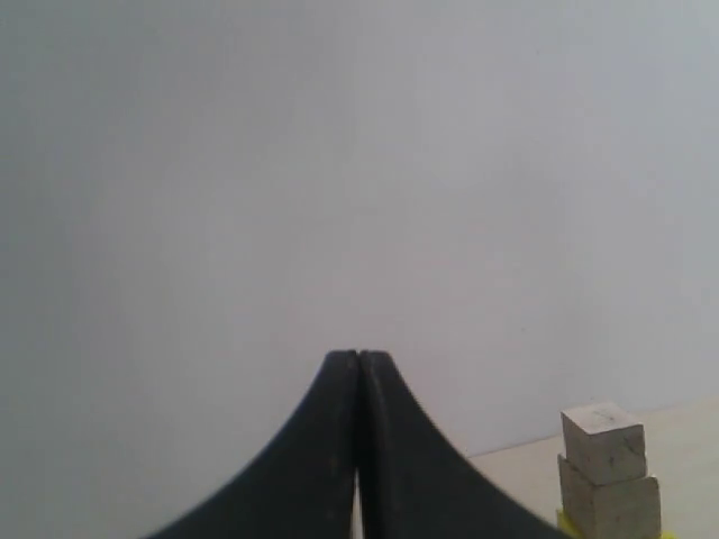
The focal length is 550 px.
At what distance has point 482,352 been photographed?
0.78m

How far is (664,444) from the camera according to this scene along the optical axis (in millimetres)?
756

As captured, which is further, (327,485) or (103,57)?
(103,57)

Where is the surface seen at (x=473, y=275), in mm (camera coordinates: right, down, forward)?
(160, 43, 762)

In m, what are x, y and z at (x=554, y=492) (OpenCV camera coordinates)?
(0.243, 0.306, 0.690)

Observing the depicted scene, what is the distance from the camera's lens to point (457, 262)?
755 millimetres

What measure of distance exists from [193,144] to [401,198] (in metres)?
0.27

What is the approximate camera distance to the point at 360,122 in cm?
70.6

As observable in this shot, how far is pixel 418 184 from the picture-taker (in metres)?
0.73

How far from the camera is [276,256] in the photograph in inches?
27.69

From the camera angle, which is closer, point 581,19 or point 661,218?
point 581,19

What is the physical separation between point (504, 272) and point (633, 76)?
32.6cm

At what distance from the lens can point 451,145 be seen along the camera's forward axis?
0.73 meters

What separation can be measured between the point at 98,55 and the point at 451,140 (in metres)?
0.44

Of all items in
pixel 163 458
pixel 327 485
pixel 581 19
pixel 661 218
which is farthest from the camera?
pixel 661 218

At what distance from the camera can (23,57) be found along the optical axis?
2.036ft

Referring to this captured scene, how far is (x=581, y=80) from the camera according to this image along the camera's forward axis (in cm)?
76.4

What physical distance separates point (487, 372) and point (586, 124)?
0.37 m

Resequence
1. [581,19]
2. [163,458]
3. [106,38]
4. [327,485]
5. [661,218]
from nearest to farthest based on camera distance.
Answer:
[327,485] < [106,38] < [163,458] < [581,19] < [661,218]

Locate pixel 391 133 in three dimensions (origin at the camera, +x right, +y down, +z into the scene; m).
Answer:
(0.044, -0.144, 0.716)

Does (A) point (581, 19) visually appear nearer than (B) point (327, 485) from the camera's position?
No

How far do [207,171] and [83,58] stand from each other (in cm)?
18.1

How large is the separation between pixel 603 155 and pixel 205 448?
66.8 cm
